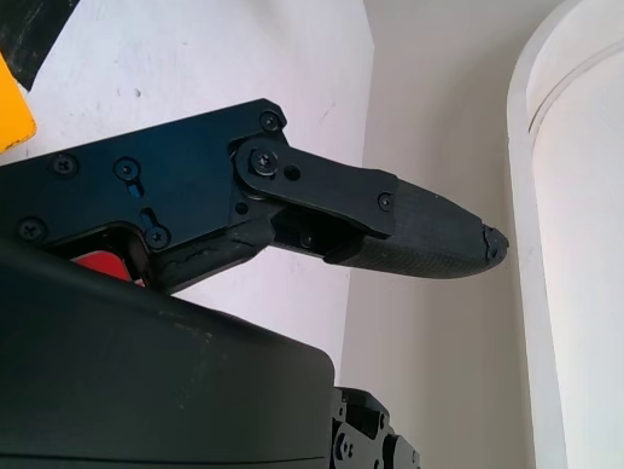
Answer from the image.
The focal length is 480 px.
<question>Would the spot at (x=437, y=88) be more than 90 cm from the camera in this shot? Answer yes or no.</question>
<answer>Yes.</answer>
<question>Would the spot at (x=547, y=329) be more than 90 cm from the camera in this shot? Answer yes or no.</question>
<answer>No.</answer>
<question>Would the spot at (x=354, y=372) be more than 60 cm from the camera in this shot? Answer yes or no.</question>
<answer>Yes.</answer>
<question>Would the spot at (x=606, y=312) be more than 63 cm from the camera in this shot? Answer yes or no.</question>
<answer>Yes.</answer>
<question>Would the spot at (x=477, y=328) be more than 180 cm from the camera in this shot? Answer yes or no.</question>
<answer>No.</answer>
